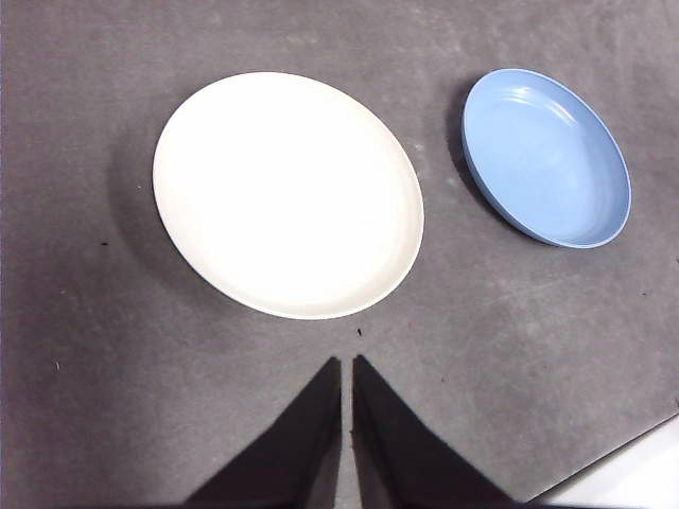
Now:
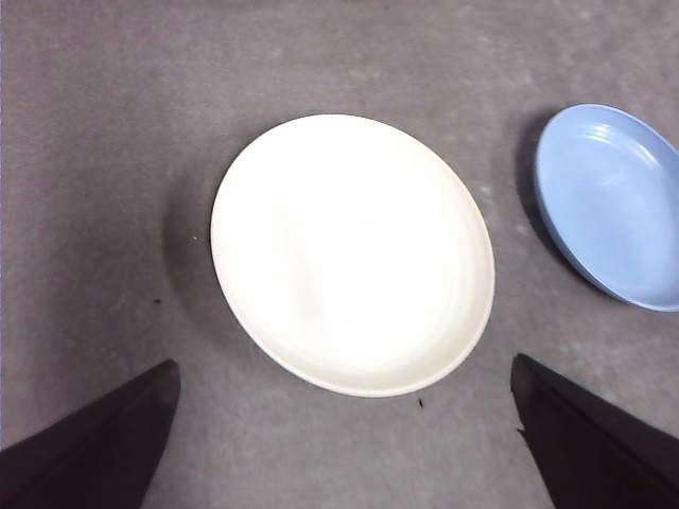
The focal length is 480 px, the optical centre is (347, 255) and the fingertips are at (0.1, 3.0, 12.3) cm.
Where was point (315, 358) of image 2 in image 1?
[259, 293]
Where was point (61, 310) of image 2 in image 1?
[10, 250]
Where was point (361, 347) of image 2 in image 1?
[302, 282]
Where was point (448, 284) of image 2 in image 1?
[383, 228]
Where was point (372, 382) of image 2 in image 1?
[311, 310]
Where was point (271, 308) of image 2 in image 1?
[215, 247]
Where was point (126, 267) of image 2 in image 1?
[73, 213]
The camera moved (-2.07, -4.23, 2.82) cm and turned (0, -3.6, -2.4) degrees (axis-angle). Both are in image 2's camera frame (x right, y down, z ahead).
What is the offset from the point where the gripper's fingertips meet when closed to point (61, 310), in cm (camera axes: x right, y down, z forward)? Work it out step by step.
Same point in image 1: (10, 250)
Lens distortion: small
Without the rotation = (10, 250) rotated by (0, 3.6, 2.4) degrees = (54, 237)
Parallax in y = 237 - 310 = -73 px
Pixels from centre = 237 - 255 = -18 px
Depth = (focal length * move down - pixels from centre * move ahead) / parallax = (480 * (-4.23) - (-18) * 2.82) / (-73) = (-2030.4 - (-50.76)) / (-73) = -1979.64 / (-73) = 27.1 cm
Right of the camera = (x - centre x) * depth / focal length = (61 - 347) * 27.1 / 480 = -16.1 cm
Down from the camera = (y - centre y) * depth / focal length = (310 - 255) * 27.1 / 480 = 3.1 cm
Offset = (right, down, depth) - fingertips = (-16.1, 3.1, 27.1) - (0.1, 3.0, 12.3) = (-16.2, 0.1, 14.8) cm
Between the fingers? no
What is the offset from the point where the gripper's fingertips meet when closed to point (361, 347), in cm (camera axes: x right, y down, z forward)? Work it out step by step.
Same point in image 1: (302, 282)
Lens distortion: small
Without the rotation = (302, 282) rotated by (0, 3.6, 2.4) degrees = (331, 281)
Parallax in y = 281 - 347 = -66 px
Pixels from centre = 281 - 255 = 26 px
Depth = (focal length * move down - pixels from centre * move ahead) / parallax = (480 * (-4.23) - 26 * 2.82) / (-66) = (-2030.4 - 73.32) / (-66) = -2103.72 / (-66) = 31.9 cm
Right of the camera = (x - centre x) * depth / focal length = (361 - 347) * 31.9 / 480 = 0.9 cm
Down from the camera = (y - centre y) * depth / focal length = (347 - 255) * 31.9 / 480 = 6.1 cm
Offset = (right, down, depth) - fingertips = (0.9, 6.1, 31.9) - (0.1, 3.0, 12.3) = (0.8, 3.1, 19.6) cm
Between the fingers? no
